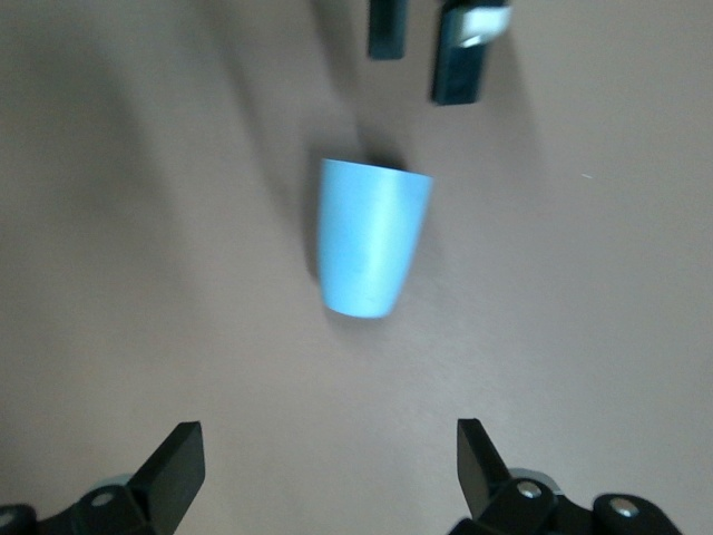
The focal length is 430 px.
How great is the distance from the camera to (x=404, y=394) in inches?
14.67

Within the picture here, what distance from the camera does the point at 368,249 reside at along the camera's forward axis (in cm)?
29.7

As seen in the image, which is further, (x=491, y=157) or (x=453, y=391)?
(x=453, y=391)

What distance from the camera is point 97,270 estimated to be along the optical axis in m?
0.337

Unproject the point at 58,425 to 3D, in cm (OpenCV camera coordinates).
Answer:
(-24.9, 12.9, 35.4)

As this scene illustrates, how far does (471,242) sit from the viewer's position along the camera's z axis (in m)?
0.356

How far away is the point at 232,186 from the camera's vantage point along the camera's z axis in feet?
1.097

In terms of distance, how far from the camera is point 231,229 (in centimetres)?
33.9

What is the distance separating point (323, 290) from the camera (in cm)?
33.3

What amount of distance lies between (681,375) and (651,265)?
0.360 ft

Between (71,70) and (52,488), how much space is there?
33.9 cm

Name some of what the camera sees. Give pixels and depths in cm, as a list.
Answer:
- cup (371, 236): 29.4 cm

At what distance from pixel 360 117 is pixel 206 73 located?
11.9 cm

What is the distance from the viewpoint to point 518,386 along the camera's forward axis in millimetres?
380

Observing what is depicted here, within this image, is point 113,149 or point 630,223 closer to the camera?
point 113,149

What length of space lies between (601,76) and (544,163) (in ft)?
0.265

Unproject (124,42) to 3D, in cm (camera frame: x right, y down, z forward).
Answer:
(-17.3, -16.6, 31.4)

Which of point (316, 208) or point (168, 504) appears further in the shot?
point (316, 208)
